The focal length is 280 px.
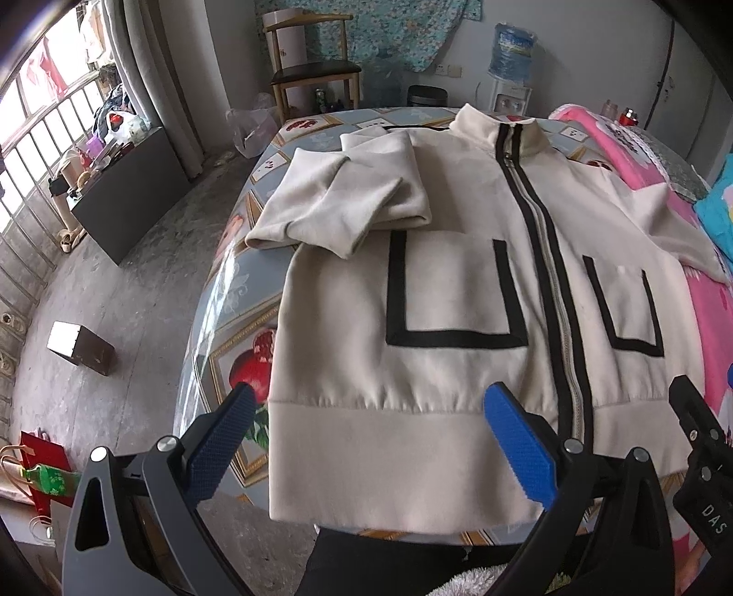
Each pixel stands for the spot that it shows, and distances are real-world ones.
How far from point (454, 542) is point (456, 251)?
25.5cm

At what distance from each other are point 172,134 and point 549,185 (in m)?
1.505

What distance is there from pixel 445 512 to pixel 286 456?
0.382ft

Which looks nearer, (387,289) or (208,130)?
(387,289)

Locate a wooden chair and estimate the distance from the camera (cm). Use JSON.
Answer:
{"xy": [316, 69], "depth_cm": 94.8}

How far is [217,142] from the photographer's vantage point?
127.9cm

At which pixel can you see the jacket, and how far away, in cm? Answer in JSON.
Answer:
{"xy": [458, 294], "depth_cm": 23.3}

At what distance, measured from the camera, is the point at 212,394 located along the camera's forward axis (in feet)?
0.670

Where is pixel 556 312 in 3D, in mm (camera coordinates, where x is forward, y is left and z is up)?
(225, -181, -4)

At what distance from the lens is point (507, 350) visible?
20.4cm

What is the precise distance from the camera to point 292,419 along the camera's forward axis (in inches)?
7.15

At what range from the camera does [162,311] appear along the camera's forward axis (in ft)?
2.631

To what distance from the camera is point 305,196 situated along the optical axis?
280 mm

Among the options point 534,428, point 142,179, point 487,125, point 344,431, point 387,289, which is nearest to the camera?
point 534,428

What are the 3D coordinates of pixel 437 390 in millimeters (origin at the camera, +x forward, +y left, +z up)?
(191, -50, -59)

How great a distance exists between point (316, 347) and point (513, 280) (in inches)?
7.44

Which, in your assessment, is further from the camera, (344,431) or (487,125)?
(487,125)

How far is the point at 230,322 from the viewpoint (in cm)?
23.6

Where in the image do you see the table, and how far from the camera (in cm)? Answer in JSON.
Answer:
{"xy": [238, 284], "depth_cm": 25.7}

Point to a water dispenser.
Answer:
[511, 60]

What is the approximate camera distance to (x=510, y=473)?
0.517 feet
